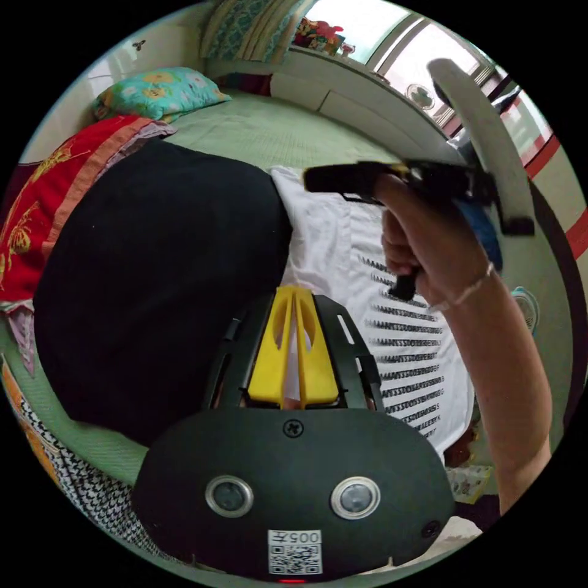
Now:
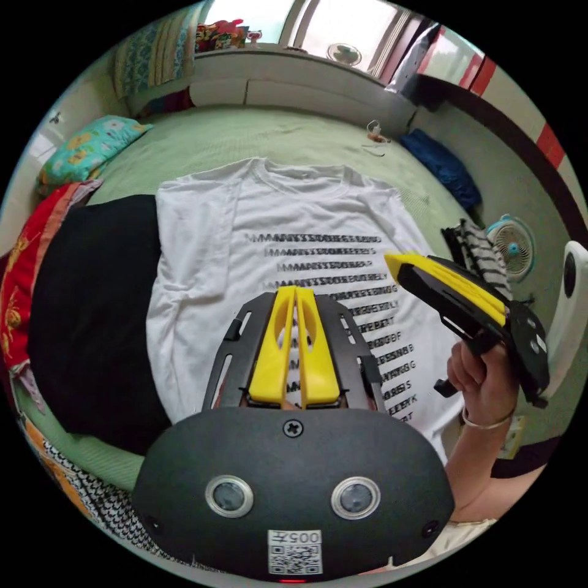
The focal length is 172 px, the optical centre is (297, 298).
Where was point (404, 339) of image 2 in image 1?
[439, 371]
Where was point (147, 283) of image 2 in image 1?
[277, 271]
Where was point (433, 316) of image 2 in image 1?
[456, 358]
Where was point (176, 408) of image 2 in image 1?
hidden
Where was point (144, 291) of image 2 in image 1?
[274, 279]
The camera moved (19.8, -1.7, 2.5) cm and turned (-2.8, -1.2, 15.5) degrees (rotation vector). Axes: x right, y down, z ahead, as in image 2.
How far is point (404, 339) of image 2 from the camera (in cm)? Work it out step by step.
In image 1: (439, 371)
Lens distortion: too large to triangulate
Depth by eye ≈ 30.9 cm
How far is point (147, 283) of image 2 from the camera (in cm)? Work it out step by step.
In image 1: (277, 271)
Lens distortion: too large to triangulate
Depth by eye ≈ 20.4 cm
